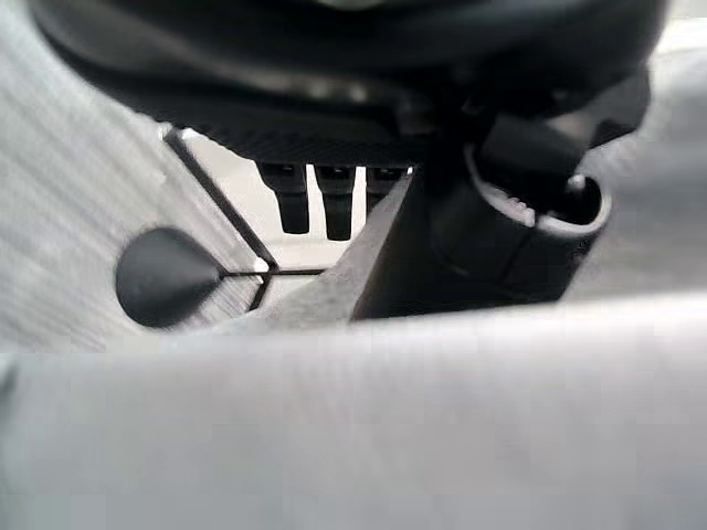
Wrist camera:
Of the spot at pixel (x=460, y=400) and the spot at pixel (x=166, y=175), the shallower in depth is the spot at pixel (x=460, y=400).
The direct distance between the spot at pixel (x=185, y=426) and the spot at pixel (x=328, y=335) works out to 3.4 cm.
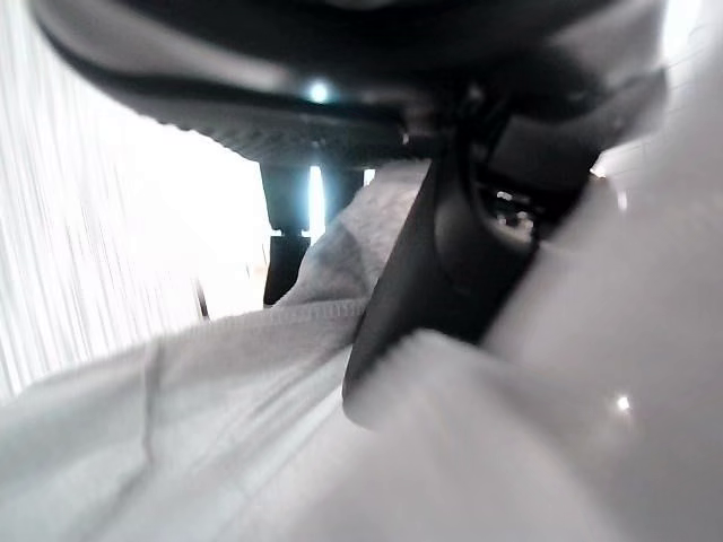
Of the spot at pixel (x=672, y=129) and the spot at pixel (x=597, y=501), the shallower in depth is the spot at pixel (x=597, y=501).
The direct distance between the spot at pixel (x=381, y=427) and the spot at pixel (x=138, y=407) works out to 10.9 cm.
